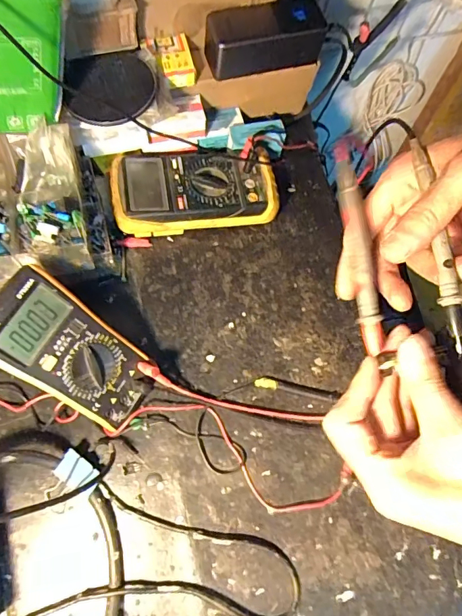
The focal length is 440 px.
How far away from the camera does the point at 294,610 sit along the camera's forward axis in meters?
0.397

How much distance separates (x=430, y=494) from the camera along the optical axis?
246 mm

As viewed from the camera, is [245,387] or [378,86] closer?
[245,387]

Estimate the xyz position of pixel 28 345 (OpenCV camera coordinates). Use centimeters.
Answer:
(-17.6, 3.3, 36.5)

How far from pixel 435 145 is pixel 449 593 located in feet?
1.304

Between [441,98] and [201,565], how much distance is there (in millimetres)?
837

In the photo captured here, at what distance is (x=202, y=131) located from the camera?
52.7cm

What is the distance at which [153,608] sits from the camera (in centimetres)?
39.0

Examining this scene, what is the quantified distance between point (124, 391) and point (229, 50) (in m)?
0.379

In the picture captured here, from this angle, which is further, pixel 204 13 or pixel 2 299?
pixel 204 13

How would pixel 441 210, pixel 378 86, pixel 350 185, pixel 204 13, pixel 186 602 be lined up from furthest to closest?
pixel 378 86 → pixel 204 13 → pixel 186 602 → pixel 350 185 → pixel 441 210

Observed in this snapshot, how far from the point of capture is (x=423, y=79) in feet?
2.637

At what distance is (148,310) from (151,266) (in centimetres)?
5.5

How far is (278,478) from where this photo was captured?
0.436 metres

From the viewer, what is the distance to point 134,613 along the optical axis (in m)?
0.389

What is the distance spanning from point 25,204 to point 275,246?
27.9 centimetres

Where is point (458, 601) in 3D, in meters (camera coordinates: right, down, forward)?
(0.209, 0.271, 0.418)

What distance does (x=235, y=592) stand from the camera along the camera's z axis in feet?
1.309

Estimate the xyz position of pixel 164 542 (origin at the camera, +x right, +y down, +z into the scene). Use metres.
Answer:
(-0.064, 0.223, 0.410)

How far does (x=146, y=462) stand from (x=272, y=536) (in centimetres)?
14.0

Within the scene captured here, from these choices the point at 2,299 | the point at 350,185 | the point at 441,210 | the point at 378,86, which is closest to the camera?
the point at 441,210

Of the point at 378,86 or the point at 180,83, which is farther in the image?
the point at 378,86

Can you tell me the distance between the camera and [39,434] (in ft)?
1.422
